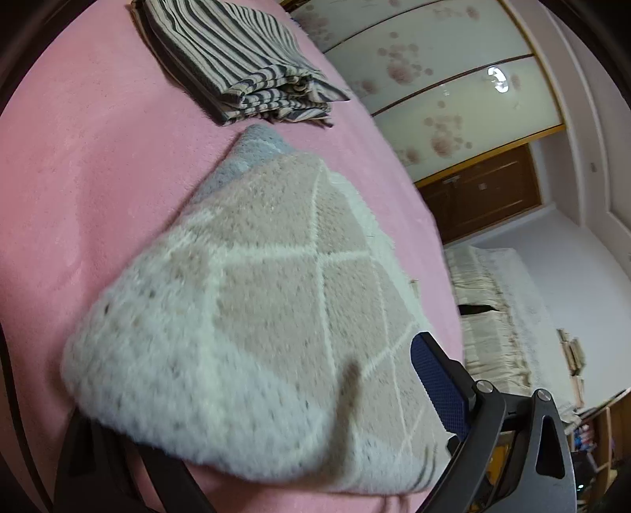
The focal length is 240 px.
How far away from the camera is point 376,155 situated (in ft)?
1.911

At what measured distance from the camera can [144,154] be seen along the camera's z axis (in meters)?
0.075

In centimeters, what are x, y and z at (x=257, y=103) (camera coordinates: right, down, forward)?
(-4.2, -12.1, 14.7)

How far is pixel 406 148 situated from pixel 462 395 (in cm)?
215.6

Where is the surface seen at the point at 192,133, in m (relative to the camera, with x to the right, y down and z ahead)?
(-0.064, -0.070, 0.101)

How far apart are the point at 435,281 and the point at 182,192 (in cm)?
63.7

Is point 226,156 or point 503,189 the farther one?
point 503,189

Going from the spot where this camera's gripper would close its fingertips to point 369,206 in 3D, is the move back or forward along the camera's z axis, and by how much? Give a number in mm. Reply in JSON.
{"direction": "forward", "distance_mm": 178}

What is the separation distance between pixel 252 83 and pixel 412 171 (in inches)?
83.31

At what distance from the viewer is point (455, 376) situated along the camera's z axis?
0.236 ft

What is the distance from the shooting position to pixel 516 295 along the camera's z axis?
1.268 m

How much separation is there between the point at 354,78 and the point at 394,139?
62.6 cm

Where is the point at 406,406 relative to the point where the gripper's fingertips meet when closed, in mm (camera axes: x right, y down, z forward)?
(68, 67, 17)

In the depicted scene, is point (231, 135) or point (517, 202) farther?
point (517, 202)

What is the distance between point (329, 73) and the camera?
752 mm

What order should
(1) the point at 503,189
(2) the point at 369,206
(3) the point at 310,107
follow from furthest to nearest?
(1) the point at 503,189
(2) the point at 369,206
(3) the point at 310,107

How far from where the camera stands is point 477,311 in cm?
129.8

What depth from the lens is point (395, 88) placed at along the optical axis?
1490mm

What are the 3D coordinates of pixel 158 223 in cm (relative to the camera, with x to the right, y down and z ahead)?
(-5.7, -1.6, 7.5)

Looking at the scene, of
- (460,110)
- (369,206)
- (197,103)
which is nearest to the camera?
(197,103)

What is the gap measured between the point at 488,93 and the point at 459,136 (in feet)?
1.731

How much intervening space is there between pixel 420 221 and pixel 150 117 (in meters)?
0.847

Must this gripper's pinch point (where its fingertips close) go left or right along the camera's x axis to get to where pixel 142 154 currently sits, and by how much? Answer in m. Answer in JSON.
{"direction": "left", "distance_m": 0.071}

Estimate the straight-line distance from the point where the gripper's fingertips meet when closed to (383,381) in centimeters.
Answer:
5.5

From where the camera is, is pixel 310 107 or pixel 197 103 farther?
pixel 310 107

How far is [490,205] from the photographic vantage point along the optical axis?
235.4cm

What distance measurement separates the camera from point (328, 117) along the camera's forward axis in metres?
0.292
